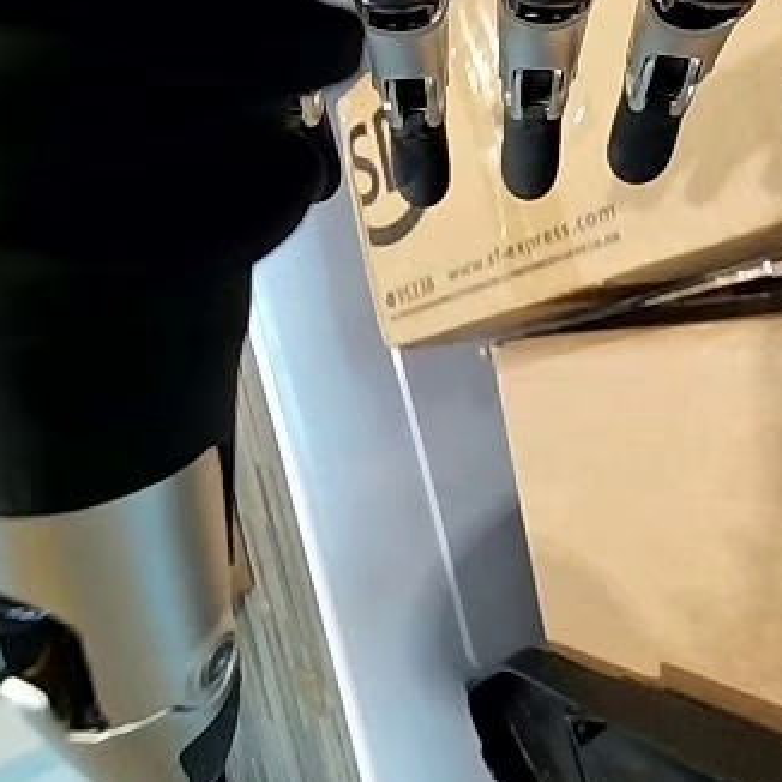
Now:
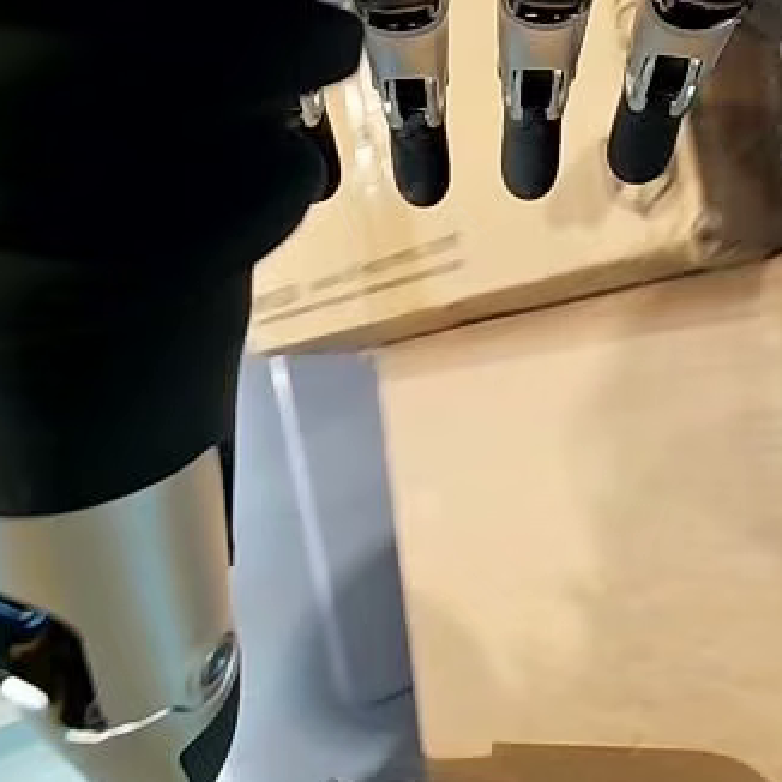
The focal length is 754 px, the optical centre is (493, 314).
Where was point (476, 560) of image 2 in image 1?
[622, 530]
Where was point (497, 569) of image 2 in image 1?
[647, 539]
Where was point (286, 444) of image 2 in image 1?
[410, 422]
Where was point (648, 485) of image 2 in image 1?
out of view
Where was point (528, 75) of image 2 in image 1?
on the gripper
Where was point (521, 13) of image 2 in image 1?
on the gripper
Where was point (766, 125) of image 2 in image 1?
out of view
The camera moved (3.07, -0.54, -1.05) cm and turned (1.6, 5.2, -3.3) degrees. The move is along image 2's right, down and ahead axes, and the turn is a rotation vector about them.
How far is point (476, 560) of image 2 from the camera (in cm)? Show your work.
Same point in image 1: (622, 530)
Lens distortion: small
Corrected for the turn = (622, 530) rotated by (-1.6, -5.2, 3.3) degrees = (540, 556)
Shift in x = 540 - 476 = 64 px
Pixels from centre = 540 - 493 = 47 px
Depth = (focal length * move right - pixels from centre * move ahead) / shift = (754 * 3.07 - 47 * (-1.05)) / 64 = (2314.78 - (-49.35)) / 64 = 2364.13 / 64 = 36.9 cm
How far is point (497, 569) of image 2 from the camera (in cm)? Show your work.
Same point in image 1: (647, 539)
Lens distortion: small
Corrected for the turn = (647, 539) rotated by (-1.6, -5.2, 3.3) degrees = (564, 565)
Shift in x = 564 - 497 = 67 px
Pixels from centre = 564 - 493 = 71 px
Depth = (focal length * move right - pixels from centre * move ahead) / shift = (754 * 3.07 - 71 * (-1.05)) / 67 = (2314.78 - (-74.55)) / 67 = 2389.33 / 67 = 35.7 cm
